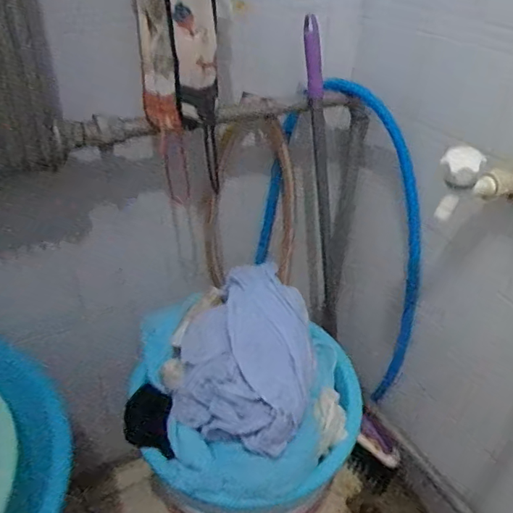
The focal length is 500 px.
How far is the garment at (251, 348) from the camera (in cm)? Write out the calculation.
Edges: (261, 264), (261, 455)
Actual size ≈ 25.4 cm
Size in the image = 455 - 264 = 191 px
Distance = focal length · actual size / size in the image = 500 · 25.4 / 191 = 66.5 cm
